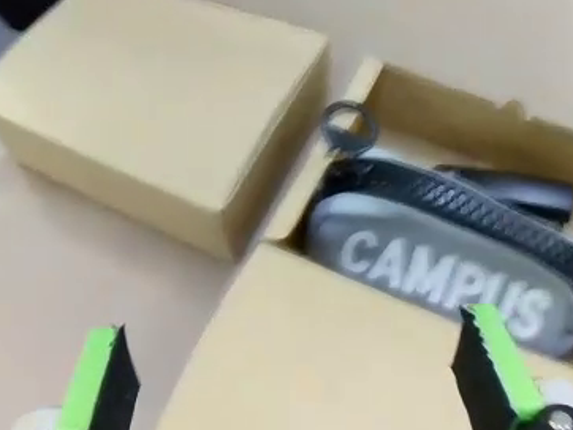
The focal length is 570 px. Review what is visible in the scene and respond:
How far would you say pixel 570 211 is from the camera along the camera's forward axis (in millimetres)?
414

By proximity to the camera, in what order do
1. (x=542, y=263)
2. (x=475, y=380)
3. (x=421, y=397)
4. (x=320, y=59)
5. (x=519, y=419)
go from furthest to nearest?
(x=320, y=59) > (x=542, y=263) > (x=421, y=397) > (x=475, y=380) > (x=519, y=419)

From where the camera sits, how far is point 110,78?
17.05 inches

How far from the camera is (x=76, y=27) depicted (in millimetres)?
467

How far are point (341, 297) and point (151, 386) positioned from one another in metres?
0.166

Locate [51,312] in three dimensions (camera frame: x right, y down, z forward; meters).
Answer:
(-0.190, 0.081, 0.436)

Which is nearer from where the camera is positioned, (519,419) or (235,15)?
(519,419)

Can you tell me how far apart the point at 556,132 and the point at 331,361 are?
249mm

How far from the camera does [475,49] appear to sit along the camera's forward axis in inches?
21.84

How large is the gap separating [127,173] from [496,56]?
38.9 centimetres

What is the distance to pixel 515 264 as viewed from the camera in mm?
365

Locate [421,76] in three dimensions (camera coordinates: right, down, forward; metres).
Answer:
(0.108, -0.108, 0.436)

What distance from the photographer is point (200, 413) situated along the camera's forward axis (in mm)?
310

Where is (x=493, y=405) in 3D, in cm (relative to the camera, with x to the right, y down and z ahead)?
(4.3, 4.0, 11.0)

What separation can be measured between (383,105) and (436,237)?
14.9 cm

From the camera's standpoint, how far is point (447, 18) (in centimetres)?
57.7

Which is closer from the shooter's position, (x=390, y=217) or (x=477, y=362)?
(x=477, y=362)

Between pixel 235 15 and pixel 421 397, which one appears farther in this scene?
pixel 235 15

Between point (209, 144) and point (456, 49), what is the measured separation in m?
0.302

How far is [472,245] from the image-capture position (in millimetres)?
373

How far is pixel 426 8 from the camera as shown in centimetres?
58.6

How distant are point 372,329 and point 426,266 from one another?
8.7 centimetres

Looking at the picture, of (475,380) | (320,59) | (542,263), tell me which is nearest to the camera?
(475,380)
